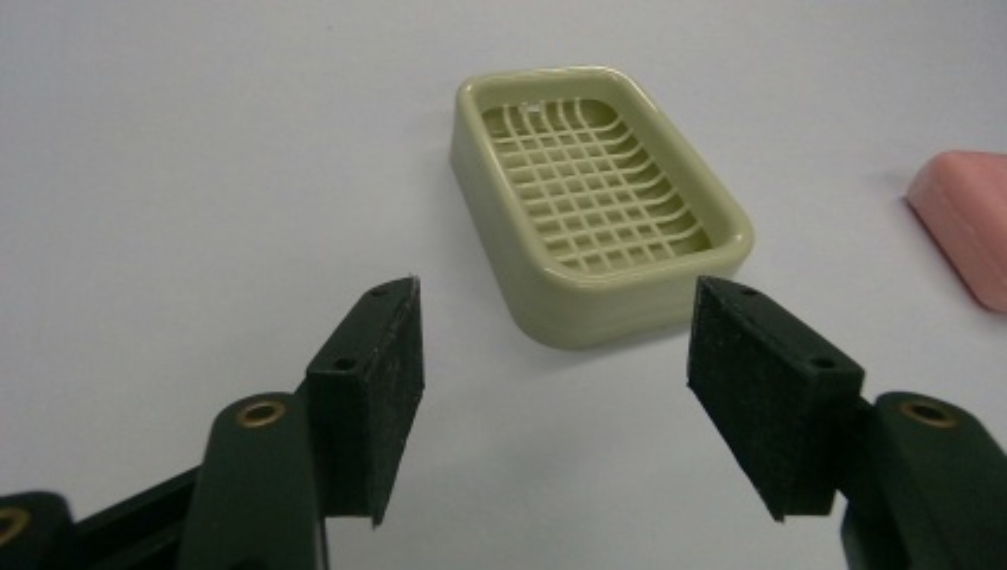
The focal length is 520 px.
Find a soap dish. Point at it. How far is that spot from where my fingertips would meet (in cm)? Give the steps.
Where the fingertips would meet: pixel (550, 314), depth ≈ 11.2 cm
Soap dish: pixel (602, 198), depth ≈ 20.6 cm
Forward = object depth − fingertip depth = 20.6 − 11.2 = 9.4 cm
Right of the fingertips ≈ 3.0 cm
Down from the fingertips ≈ -4.1 cm
Total distance = √(forward² + right² + down²) = √(9.4² + 3.0² + (-4.1)²) = 10.7 cm
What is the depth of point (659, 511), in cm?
14.6
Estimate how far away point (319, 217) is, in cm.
20.2
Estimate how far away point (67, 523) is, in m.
0.055
